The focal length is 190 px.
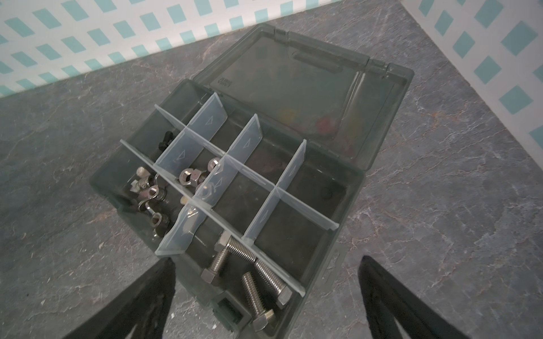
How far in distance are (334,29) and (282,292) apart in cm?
42.8

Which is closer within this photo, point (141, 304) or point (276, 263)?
point (141, 304)

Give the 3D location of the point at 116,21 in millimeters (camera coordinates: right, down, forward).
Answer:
(-318, -281, 401)

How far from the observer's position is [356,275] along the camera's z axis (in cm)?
21.3

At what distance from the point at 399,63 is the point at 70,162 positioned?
23.37 inches

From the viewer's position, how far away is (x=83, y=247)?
271 mm

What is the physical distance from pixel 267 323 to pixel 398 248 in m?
0.164

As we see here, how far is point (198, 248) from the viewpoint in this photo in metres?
0.246

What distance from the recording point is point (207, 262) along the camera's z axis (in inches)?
9.35

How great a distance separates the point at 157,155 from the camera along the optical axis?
310 millimetres

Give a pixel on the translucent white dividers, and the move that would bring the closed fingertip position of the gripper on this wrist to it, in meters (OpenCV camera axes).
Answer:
(209, 120), offset (-0.086, -0.109, 0.191)

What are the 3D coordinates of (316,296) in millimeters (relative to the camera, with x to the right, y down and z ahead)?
(55, 139, 210)

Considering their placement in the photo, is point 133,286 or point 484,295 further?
point 484,295

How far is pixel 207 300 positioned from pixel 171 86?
1.156 ft

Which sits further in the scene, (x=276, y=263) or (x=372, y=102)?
(x=372, y=102)

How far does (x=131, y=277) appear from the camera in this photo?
24.6 centimetres

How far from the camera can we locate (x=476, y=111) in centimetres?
26.8

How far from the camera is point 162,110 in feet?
0.897

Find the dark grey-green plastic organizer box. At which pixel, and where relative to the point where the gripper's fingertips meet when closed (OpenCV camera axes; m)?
(303, 235), offset (0.045, 0.033, 0.140)
